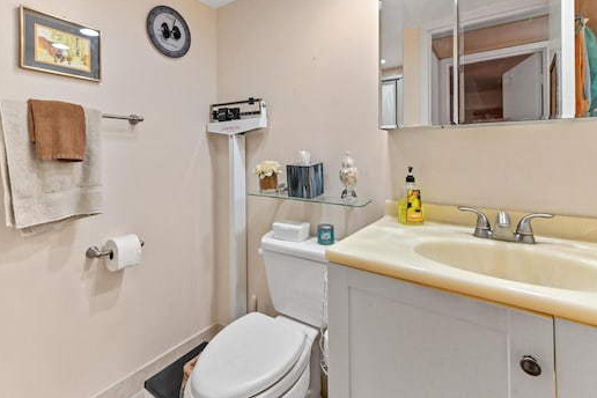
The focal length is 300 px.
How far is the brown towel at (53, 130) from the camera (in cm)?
113.7
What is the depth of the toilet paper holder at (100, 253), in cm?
134.9
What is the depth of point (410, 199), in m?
1.144
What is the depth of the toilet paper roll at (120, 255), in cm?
137.1
